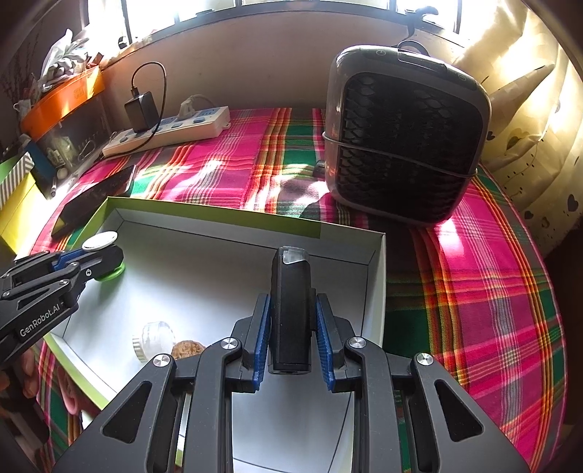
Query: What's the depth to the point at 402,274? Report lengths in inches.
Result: Roughly 5.8 inches from the viewpoint.
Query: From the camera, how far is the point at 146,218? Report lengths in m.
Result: About 0.172 meters from the camera.
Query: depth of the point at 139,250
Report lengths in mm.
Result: Around 165 millimeters.
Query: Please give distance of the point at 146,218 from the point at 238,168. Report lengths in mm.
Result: Somewhere around 112 millimeters.
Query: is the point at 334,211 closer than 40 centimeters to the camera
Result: Yes.
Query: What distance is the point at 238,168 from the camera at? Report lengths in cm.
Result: Depth: 23.2 centimeters.
